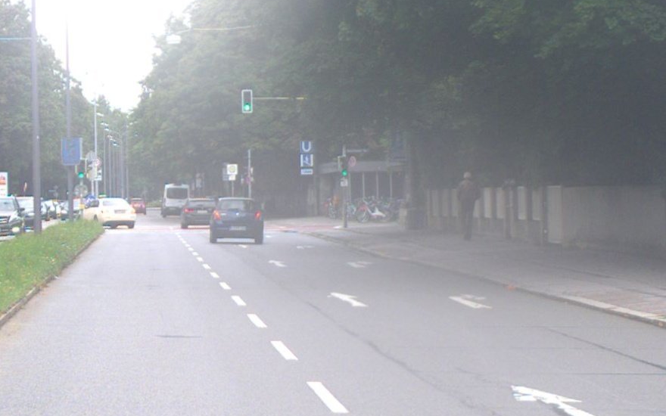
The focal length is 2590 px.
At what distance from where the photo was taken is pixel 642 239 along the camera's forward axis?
2231 inches

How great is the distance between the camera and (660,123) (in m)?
57.2

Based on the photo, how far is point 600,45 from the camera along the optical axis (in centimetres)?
4274

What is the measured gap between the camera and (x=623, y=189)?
5869 centimetres

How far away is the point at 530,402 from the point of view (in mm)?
19592

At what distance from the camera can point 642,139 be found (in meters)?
57.3

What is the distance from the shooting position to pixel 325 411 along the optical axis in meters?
18.6

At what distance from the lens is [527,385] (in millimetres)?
21442

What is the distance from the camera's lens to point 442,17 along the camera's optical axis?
192ft

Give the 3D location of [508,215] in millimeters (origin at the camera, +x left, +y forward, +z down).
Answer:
(-5327, 79236, 234)
